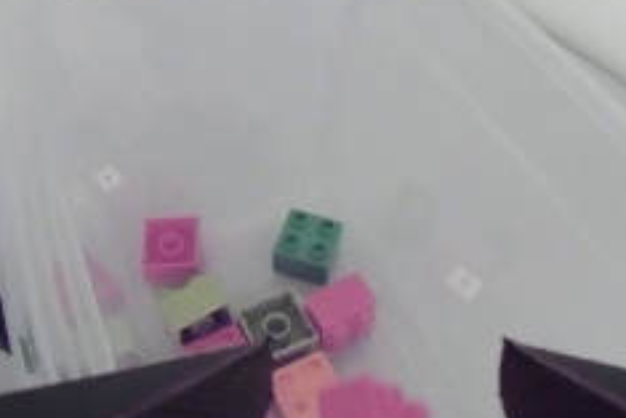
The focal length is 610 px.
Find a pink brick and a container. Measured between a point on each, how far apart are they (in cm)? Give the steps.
Pink brick: pixel (344, 304), depth ~ 29.5 cm
Container: pixel (273, 67), depth ~ 30.8 cm
Difference in the image plane ~ 12.7 cm
Depth difference = 30.8 - 29.5 = 1.3 cm
Straight-line distance = sqrt(difference in the image plane**2 + depth difference**2) = sqrt(12.7**2 + 1.3**2) = 12.8 cm
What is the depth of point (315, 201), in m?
0.37
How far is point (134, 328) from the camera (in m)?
0.30
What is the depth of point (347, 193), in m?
0.37
